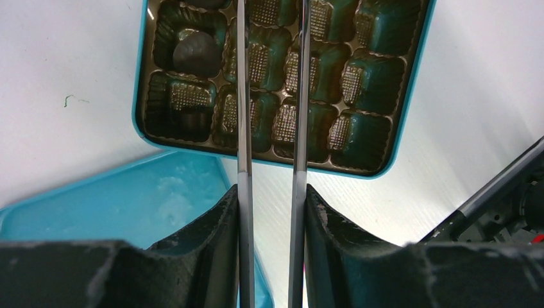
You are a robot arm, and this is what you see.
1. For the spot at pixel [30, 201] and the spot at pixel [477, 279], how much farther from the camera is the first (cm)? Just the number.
18.5
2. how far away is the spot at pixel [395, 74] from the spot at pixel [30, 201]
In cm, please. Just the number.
29.6
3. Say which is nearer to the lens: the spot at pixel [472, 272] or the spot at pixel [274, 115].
spot at pixel [472, 272]
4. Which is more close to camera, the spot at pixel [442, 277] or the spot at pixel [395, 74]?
spot at pixel [442, 277]
